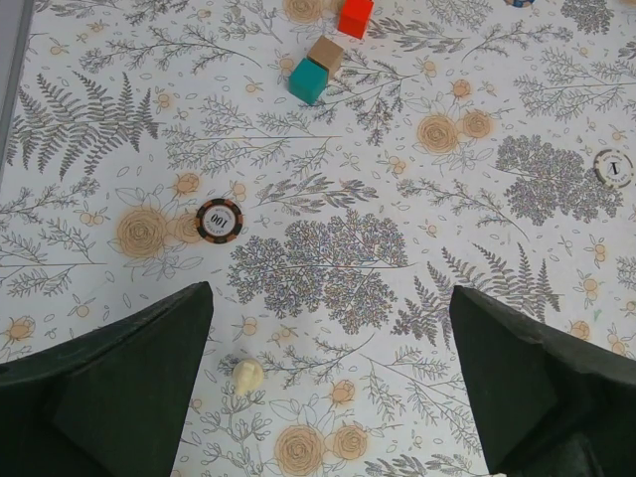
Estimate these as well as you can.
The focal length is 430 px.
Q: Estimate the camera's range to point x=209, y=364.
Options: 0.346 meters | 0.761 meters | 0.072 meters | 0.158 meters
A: 0.346 meters
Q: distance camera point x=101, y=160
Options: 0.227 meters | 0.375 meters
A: 0.375 meters
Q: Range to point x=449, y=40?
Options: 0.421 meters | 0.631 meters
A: 0.421 meters
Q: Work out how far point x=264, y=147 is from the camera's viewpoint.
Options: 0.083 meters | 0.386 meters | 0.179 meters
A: 0.386 meters
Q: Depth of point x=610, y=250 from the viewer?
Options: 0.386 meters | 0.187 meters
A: 0.386 meters
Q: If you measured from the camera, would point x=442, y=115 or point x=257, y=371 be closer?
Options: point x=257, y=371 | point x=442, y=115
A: point x=257, y=371
